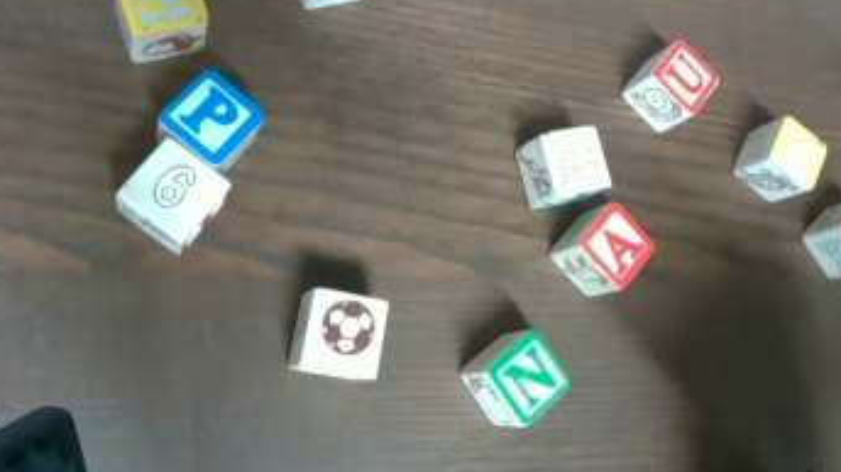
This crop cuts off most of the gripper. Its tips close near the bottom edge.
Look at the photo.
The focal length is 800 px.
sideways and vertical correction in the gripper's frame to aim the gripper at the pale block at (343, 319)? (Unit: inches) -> Left: 1.8 in, down: 4.4 in.
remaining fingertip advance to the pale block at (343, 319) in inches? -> 7.0 in.
